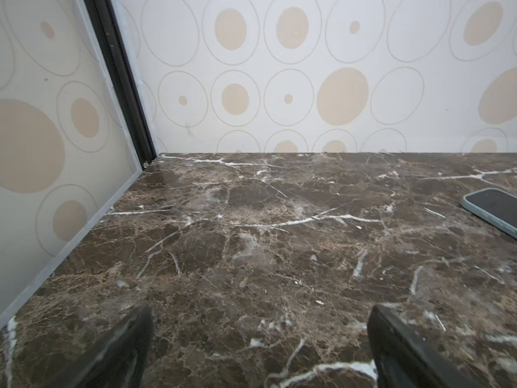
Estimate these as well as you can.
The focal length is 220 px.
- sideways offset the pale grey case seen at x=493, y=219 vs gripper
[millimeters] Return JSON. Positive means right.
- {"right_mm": 307}
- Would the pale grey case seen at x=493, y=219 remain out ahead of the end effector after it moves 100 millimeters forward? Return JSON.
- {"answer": true}
